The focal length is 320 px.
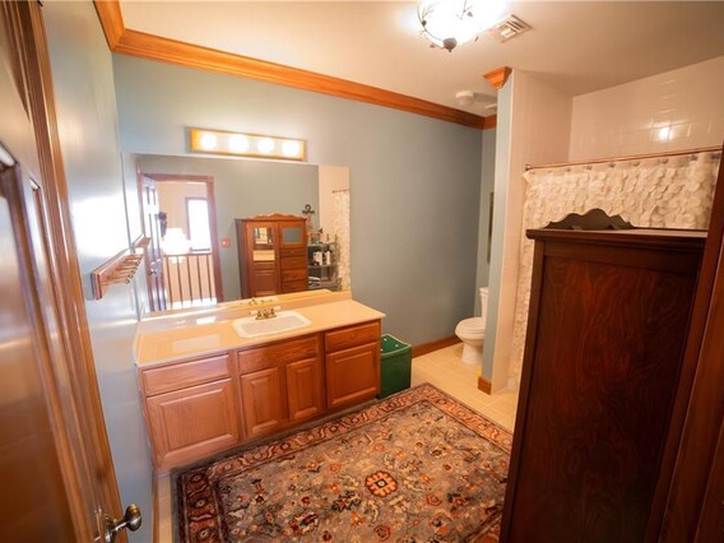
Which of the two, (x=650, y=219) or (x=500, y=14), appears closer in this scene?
(x=500, y=14)

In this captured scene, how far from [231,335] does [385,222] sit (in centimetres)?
168

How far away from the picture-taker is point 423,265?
11.0ft

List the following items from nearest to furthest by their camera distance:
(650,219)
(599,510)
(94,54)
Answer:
1. (599,510)
2. (94,54)
3. (650,219)

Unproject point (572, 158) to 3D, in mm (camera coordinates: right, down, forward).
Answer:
(1920, -1025, 2847)

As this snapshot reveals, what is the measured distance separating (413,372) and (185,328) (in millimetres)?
2039

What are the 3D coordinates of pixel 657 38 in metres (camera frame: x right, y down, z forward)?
(1.79, -1.41, 1.88)

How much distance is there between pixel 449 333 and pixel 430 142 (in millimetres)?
2114

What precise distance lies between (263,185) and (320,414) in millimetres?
1753

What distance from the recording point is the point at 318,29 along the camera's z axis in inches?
73.4

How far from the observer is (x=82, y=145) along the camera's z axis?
3.40 ft

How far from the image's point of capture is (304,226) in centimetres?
265

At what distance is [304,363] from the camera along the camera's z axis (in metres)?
2.21

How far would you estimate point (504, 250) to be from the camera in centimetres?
257

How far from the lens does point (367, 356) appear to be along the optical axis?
2478 mm

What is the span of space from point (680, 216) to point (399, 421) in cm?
223

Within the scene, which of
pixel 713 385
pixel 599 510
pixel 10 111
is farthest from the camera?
pixel 599 510

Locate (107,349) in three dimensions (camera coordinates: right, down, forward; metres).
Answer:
(-0.85, 0.26, 1.11)

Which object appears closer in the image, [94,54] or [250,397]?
[94,54]

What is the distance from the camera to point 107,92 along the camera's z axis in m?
1.68

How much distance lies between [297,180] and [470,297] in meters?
2.44

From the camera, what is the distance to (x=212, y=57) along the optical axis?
212 cm

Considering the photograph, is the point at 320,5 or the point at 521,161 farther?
the point at 521,161
